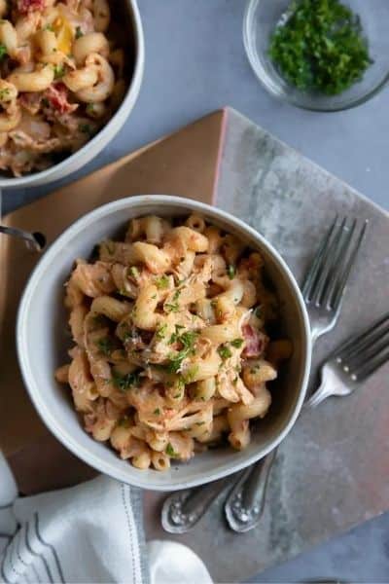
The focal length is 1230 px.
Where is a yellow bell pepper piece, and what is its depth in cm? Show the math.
Position in the image: (63, 34)
Edges: (59, 17), (67, 54)
Apparent size = √((67 - 59)² + (54 - 17)²) = 38 px
True size ≈ 2.0 cm
Depth = focal length × true size / apparent size = 1230 × 2.0 / 38 = 64.7 cm
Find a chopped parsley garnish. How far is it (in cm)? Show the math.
Position in the image: (183, 351)
Edges: (169, 372), (194, 332)
Apparent size = √((194 - 169)² + (372 - 332)²) = 47 px
True size ≈ 2.3 cm
Depth = focal length × true size / apparent size = 1230 × 2.3 / 47 = 60.2 cm
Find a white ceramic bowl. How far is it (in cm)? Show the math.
Position in the image: (54, 344)
Edges: (28, 285), (294, 419)
Apparent size = √((294 - 28)² + (419 - 285)²) = 298 px
True size ≈ 16.0 cm
Depth = focal length × true size / apparent size = 1230 × 16.0 / 298 = 66.0 cm
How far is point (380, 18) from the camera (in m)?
0.785
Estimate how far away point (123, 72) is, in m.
0.692
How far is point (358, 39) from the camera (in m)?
0.775
